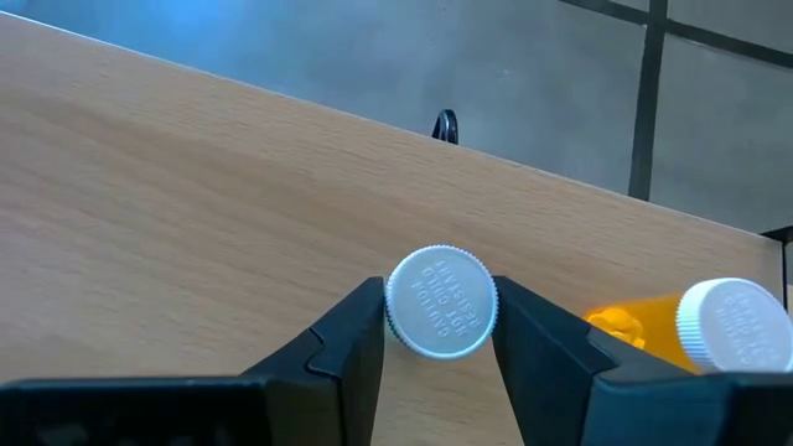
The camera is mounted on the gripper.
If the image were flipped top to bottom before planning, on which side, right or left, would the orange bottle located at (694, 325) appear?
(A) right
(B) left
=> (A)
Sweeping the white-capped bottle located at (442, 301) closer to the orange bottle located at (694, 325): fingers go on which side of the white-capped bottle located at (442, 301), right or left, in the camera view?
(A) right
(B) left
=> (B)
